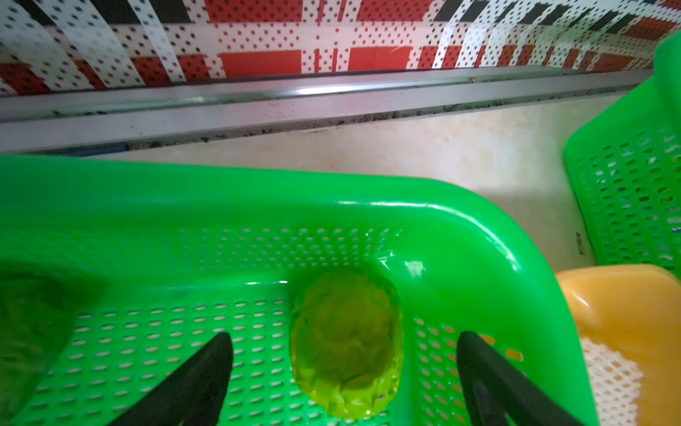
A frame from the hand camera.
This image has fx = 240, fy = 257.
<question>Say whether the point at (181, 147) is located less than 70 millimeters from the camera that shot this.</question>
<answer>No</answer>
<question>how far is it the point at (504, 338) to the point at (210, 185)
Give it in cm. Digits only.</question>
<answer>13.8</answer>
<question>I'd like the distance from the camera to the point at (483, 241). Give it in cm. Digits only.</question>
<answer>10.0</answer>
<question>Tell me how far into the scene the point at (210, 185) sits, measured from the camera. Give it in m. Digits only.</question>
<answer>0.076</answer>
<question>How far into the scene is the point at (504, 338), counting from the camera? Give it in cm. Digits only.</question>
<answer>11.1</answer>
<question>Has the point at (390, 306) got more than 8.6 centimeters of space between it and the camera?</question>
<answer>Yes</answer>
